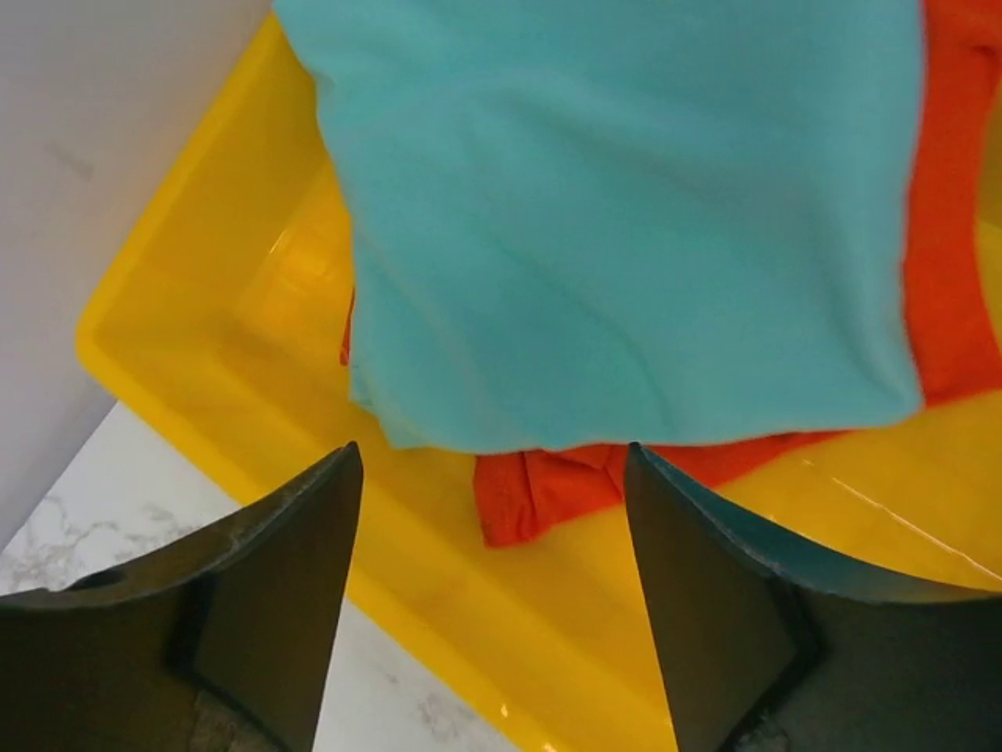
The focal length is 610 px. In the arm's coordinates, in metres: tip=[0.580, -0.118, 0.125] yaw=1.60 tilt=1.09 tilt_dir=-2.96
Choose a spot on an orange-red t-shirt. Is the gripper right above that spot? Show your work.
Orange-red t-shirt: at (550, 483)
Where the gripper would land: (554, 475)
Error right in the image ≈ -0.002 m
Error up in the image ≈ -0.003 m
Image right, in the arm's axes = (cos(yaw), sin(yaw)) = (cos(1.60), sin(1.60)) = (-0.029, 1.000)
Image up, in the arm's axes = (-sin(yaw), cos(yaw)) = (-1.000, -0.029)
Move = error right · image right + error up · image up = -0.002 · (-0.029, 1.000) + (-0.003) · (-1.000, -0.029) = (0.003, -0.002) m
New position = tip + move = (0.580, -0.118) + (0.003, -0.002) = (0.583, -0.120) m
Distance to move = √(0.003² + (-0.002)²) = 0.004 m
Lined up (within 0.02 m)? 0.004 < 0.02, so yes
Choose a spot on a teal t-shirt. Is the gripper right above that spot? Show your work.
Teal t-shirt: at (625, 204)
Where the gripper would land: (554, 475)
Error right in the image ≈ 0.034 m
Error up in the image ≈ 0.086 m
Image right, in the arm's axes = (cos(yaw), sin(yaw)) = (cos(1.60), sin(1.60)) = (-0.029, 1.000)
Image up, in the arm's axes = (-sin(yaw), cos(yaw)) = (-1.000, -0.029)
Move = error right · image right + error up · image up = 0.034 · (-0.029, 1.000) + 0.086 · (-1.000, -0.029) = (-0.087, 0.032) m
New position = tip + move = (0.580, -0.118) + (-0.087, 0.032) = (0.493, -0.086) m
Distance to move = √((-0.087)² + 0.032²) = 0.093 m
Lined up (within 0.02 m)? 0.093 ≥ 0.02, so no
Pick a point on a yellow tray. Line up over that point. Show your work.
Yellow tray: at (235, 359)
Where the gripper would land: (554, 475)
Error right in the image ≈ -0.142 m
Error up in the image ≈ 0.053 m
Image right, in the arm's axes = (cos(yaw), sin(yaw)) = (cos(1.60), sin(1.60)) = (-0.029, 1.000)
Image up, in the arm's axes = (-sin(yaw), cos(yaw)) = (-1.000, -0.029)
Move = error right · image right + error up · image up = -0.142 · (-0.029, 1.000) + 0.053 · (-1.000, -0.029) = (-0.049, -0.144) m
New position = tip + move = (0.580, -0.118) + (-0.049, -0.144) = (0.531, -0.262) m
Distance to move = √((-0.049)² + (-0.144)²) = 0.152 m
Lined up already (within 0.02 m)? 0.152 ≥ 0.02, so no
